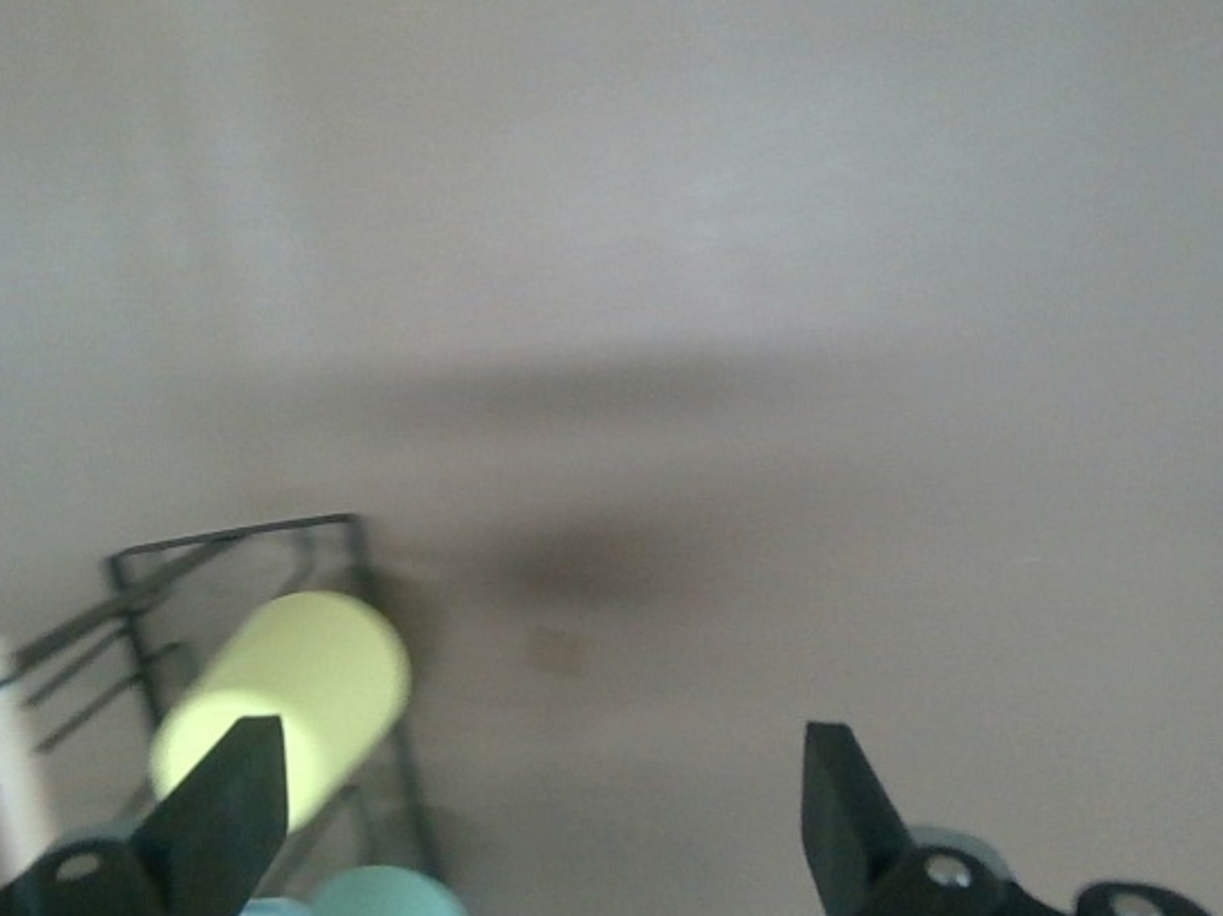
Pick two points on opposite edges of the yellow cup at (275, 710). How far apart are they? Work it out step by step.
Real size ≈ 7.1 cm
Opposite edges: (211, 659), (353, 773)
Size in the image = √((353 - 211)² + (773 - 659)²) = 182 px
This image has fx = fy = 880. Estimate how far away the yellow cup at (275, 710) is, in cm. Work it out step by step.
Depth = focal length · real size / size in the image = 880 · 7.1 / 182 = 34.3 cm
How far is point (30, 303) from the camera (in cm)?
43.5
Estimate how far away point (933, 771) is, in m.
0.449
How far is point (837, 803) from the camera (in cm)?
12.4
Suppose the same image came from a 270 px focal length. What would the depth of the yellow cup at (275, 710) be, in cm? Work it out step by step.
Depth = focal length · real size / size in the image = 270 · 7.1 / 182 = 10.5 cm
